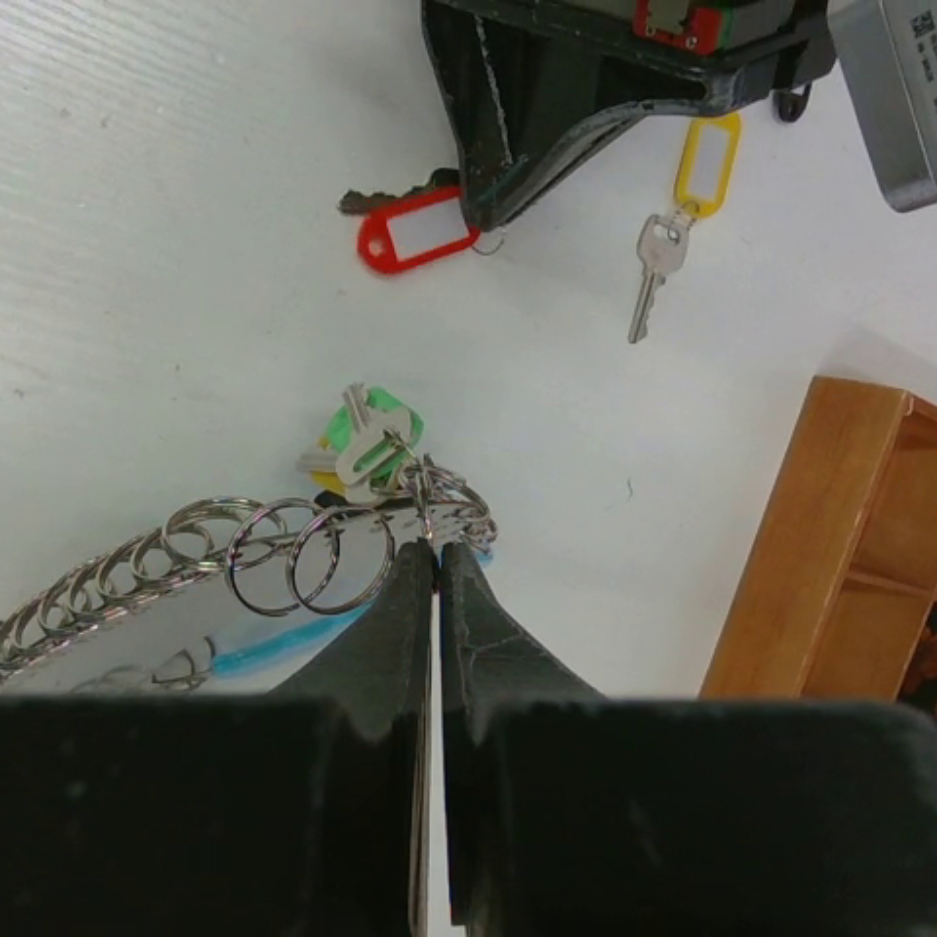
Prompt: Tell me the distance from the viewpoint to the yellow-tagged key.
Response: Maybe 12.4 inches.

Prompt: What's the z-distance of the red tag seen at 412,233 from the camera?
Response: The depth is 10.5 inches.

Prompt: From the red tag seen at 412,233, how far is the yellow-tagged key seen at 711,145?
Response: The distance is about 5.5 inches.

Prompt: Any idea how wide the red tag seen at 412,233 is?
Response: 0.9 inches wide.

